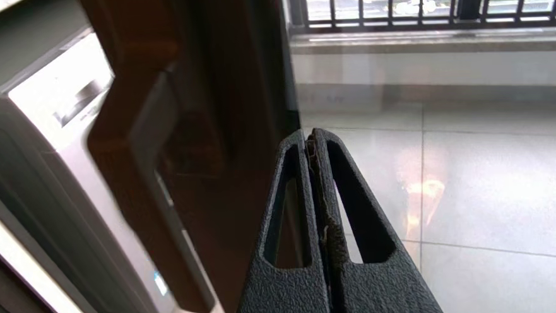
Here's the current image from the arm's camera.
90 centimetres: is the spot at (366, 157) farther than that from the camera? yep
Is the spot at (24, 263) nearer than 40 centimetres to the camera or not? nope
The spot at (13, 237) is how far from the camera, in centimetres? 72 centimetres
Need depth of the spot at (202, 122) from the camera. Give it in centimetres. 19 centimetres
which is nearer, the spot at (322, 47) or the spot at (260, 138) the spot at (260, 138)
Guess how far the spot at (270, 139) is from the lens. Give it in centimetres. 21 centimetres
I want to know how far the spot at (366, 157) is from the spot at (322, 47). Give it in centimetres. 57 centimetres
